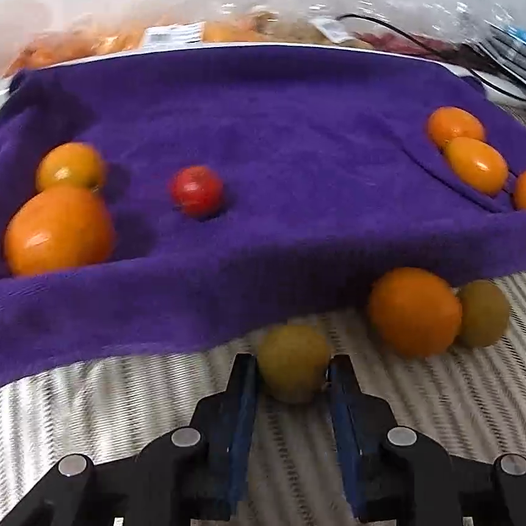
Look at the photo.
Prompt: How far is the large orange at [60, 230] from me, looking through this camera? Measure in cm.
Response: About 11.1 cm

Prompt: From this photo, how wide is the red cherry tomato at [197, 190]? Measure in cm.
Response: About 2.2 cm

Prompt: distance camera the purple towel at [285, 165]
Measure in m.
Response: About 0.201 m

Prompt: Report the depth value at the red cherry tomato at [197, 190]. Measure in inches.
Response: About 6.2 in

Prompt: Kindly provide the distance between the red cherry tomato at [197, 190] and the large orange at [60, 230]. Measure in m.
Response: About 0.064 m

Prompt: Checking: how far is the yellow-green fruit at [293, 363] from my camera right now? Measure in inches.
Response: About 4.5 in

